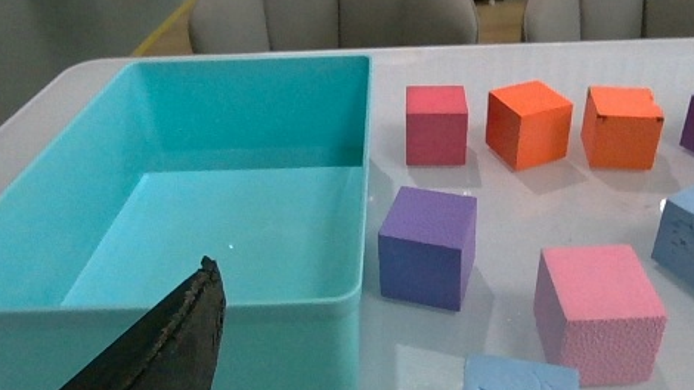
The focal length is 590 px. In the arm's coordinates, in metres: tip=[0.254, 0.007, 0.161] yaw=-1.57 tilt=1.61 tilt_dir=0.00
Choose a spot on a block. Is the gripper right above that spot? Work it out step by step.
Block: at (598, 310)
Spot straight below the gripper: below the image
Offset right in the image: about 0.113 m
Offset up in the image: about 0.173 m
Image right, in the arm's axes = (cos(yaw), sin(yaw)) = (cos(-1.57), sin(-1.57)) = (0.001, -1.000)
Image up, in the arm's axes = (-sin(yaw), cos(yaw)) = (1.000, 0.001)
Move = offset right * image right + offset up * image up = 0.113 * (0.001, -1.000) + 0.173 * (1.000, 0.001) = (0.173, -0.113) m
Target = tip + move = (0.254, 0.007) + (0.173, -0.113) = (0.427, -0.106) m
Distance to move = sqrt(0.173^2 + (-0.113)^2) = 0.207 m
Lined up (within 0.02 m)? 0.207 >= 0.02, so no
